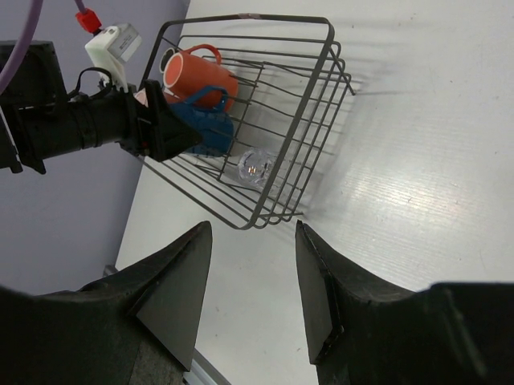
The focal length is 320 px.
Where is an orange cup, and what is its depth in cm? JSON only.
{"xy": [188, 72], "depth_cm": 48.0}
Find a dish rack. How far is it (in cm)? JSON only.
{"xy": [293, 79], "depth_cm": 49.5}
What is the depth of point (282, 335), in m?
0.43
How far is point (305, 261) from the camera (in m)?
0.11
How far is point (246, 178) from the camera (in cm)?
40.0
